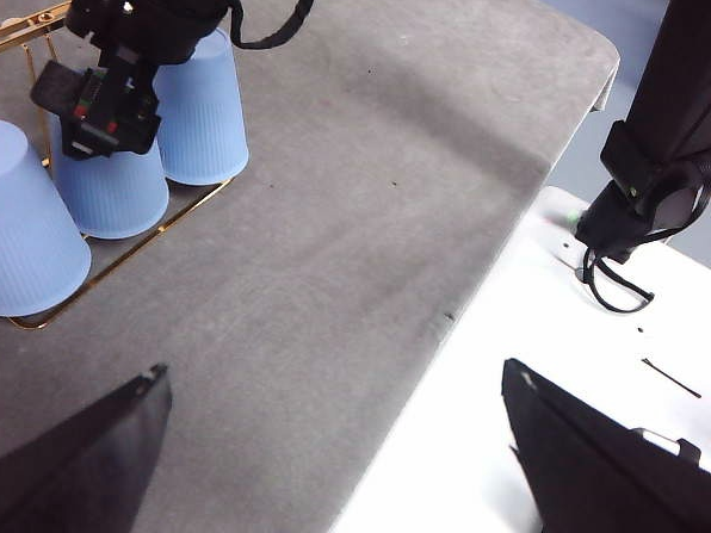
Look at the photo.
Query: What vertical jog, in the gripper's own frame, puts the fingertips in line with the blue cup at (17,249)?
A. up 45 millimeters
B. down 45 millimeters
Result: B. down 45 millimeters
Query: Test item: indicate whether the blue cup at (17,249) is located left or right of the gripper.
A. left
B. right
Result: A. left
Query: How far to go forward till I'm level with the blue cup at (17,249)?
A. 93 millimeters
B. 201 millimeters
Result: B. 201 millimeters
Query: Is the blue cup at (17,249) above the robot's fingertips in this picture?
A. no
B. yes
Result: B. yes
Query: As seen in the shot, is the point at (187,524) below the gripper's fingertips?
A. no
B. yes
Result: B. yes
